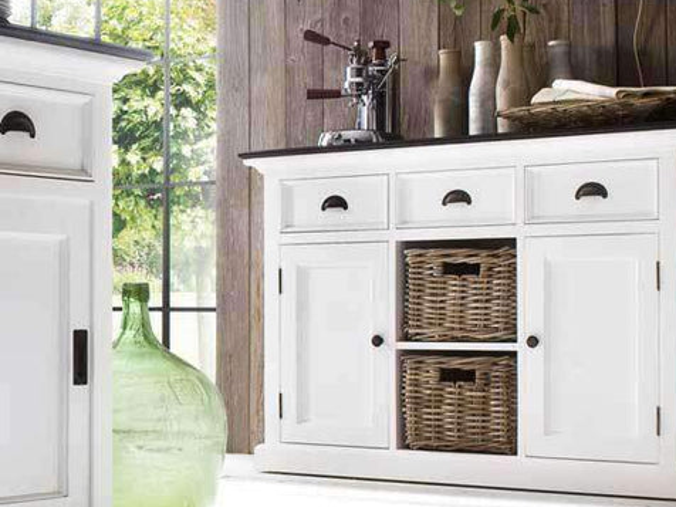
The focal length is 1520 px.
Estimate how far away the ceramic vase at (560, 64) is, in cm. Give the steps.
Endpoints: (557, 39), (560, 80)
Real size ≈ 11.3 cm
Apparent size = sqrt((560 - 557)^2 + (80 - 39)^2) = 41 px
Depth = focal length * real size / apparent size = 1520 * 11.3 / 41 = 418.9 cm
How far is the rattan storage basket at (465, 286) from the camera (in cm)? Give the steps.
Endpoints: (401, 294), (517, 294)
Real size ≈ 29.6 cm
Apparent size = 517 - 401 = 116 px
Depth = focal length * real size / apparent size = 1520 * 29.6 / 116 = 387.9 cm
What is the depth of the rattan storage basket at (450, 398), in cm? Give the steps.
Endpoints: (398, 404), (517, 404)
Real size ≈ 30.1 cm
Apparent size = 517 - 398 = 119 px
Depth = focal length * real size / apparent size = 1520 * 30.1 / 119 = 384.5 cm
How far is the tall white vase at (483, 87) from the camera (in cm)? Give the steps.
Endpoints: (484, 39), (480, 135)
Real size ≈ 26.4 cm
Apparent size = sqrt((484 - 480)^2 + (135 - 39)^2) = 96 px
Depth = focal length * real size / apparent size = 1520 * 26.4 / 96 = 418.0 cm
